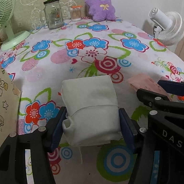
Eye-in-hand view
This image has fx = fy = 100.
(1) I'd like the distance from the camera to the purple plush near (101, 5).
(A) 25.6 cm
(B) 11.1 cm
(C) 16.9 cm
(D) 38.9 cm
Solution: D
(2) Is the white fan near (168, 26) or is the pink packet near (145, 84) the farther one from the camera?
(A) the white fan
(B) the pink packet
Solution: A
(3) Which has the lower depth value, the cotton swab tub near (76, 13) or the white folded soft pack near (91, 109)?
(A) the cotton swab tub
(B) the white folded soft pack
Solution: B
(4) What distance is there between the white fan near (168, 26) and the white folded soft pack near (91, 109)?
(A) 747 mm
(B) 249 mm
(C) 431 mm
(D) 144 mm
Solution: A
